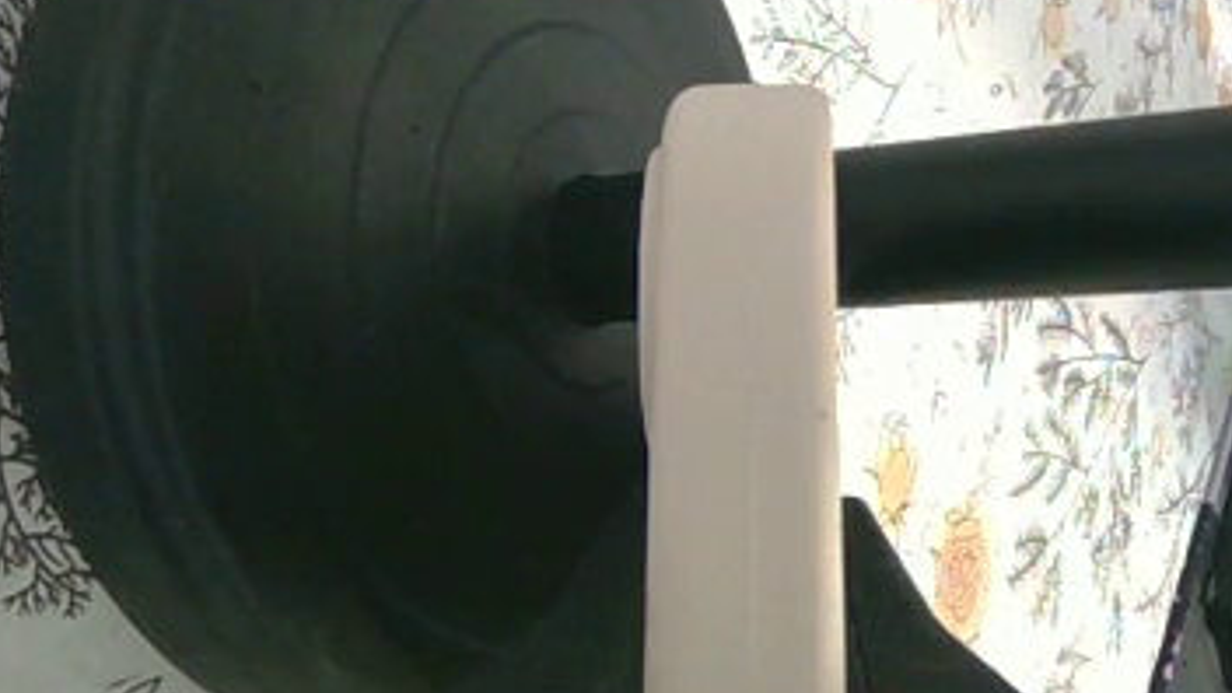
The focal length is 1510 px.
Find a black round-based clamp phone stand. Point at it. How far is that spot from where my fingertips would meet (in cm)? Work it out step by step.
Where the fingertips would meet: at (752, 517), depth ≈ 14.9 cm
Black round-based clamp phone stand: at (379, 29), depth ≈ 14.7 cm
Ahead = object depth − fingertip depth = 14.7 − 14.9 = -0.2 cm
Right of the fingertips ≈ -3.6 cm
Down from the fingertips ≈ -4.8 cm
Straight-line distance = √(ahead² + right² + down²) = √((-0.2)² + (-3.6)² + (-4.8)²) = 6.0 cm
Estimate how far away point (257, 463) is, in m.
0.135
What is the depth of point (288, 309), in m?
0.138
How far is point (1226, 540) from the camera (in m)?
0.473
